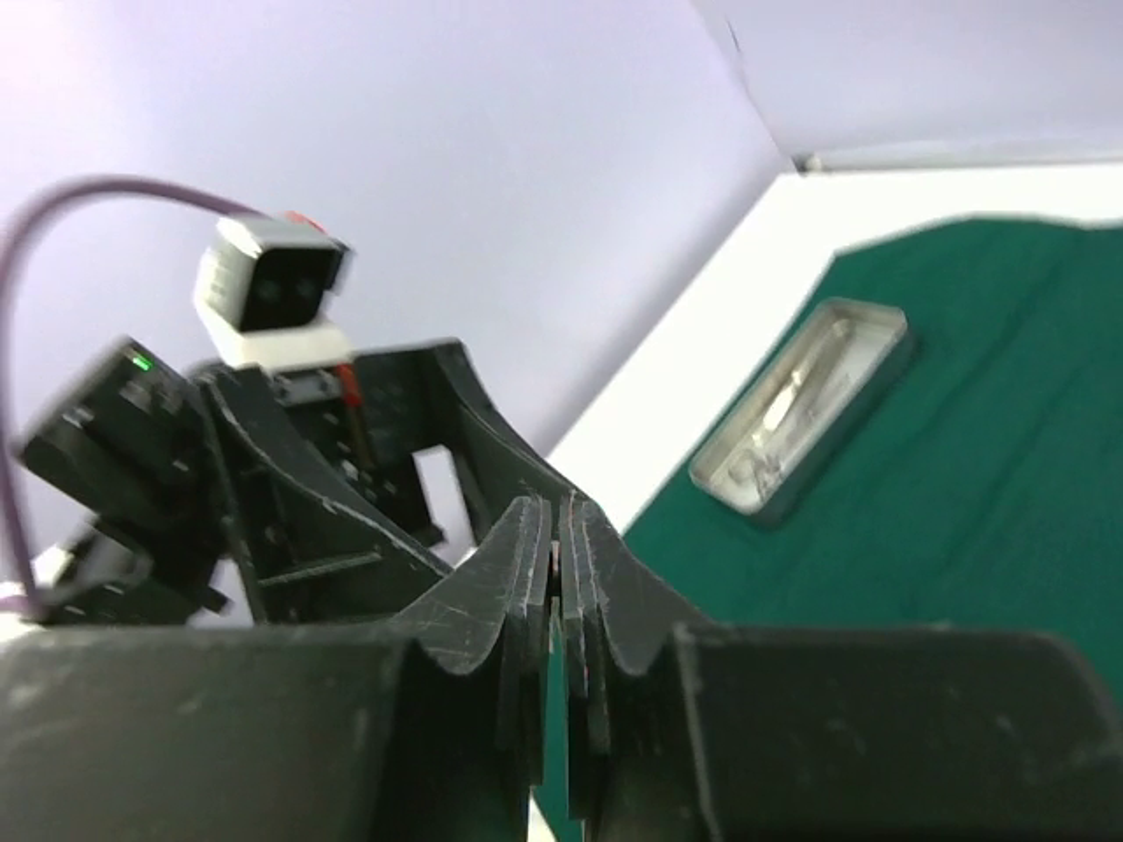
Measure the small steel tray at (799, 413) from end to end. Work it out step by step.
Physical size ≈ 20.9 cm
Edges: (722, 502), (885, 305)
Apparent size = sqrt((885 - 722)^2 + (502 - 305)^2) = 256 px
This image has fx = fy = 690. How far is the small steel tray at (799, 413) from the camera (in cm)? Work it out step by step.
Distance from the camera = focal length * physical size / apparent size = 690 * 20.9 / 256 = 56.3 cm
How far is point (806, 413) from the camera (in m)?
0.576
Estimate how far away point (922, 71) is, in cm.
62.7
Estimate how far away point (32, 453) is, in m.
0.290
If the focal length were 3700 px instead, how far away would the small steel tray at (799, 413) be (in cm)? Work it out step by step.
Distance from the camera = focal length * physical size / apparent size = 3700 * 20.9 / 256 = 302.1 cm
